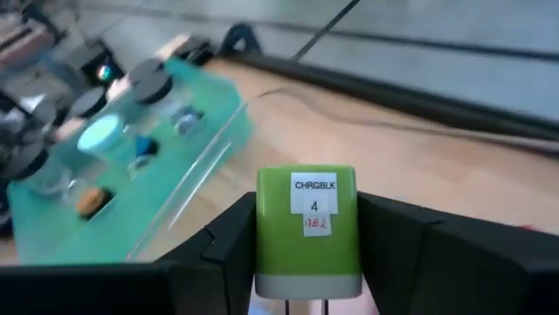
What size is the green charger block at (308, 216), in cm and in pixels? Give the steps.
Actual size ≈ 3.9 cm
Edges: (308, 165), (308, 298)
Size in the image = 298 - 165 = 133 px
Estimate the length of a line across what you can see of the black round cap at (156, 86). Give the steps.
Actual size ≈ 4.3 cm
Edges: (135, 100), (171, 77)
Size in the image = √((171 - 135)² + (100 - 77)²) = 43 px
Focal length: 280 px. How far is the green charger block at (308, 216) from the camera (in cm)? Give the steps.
Depth = focal length · actual size / size in the image = 280 · 3.9 / 133 = 8.2 cm
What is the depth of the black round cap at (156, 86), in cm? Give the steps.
Depth = focal length · actual size / size in the image = 280 · 4.3 / 43 = 28.0 cm
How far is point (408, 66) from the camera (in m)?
1.561
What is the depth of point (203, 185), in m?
0.322
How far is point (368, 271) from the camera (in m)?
0.086
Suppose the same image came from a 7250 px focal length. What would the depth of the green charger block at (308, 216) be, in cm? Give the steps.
Depth = focal length · actual size / size in the image = 7250 · 3.9 / 133 = 212.6 cm
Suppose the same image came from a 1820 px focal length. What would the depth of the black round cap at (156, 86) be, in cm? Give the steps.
Depth = focal length · actual size / size in the image = 1820 · 4.3 / 43 = 182.0 cm
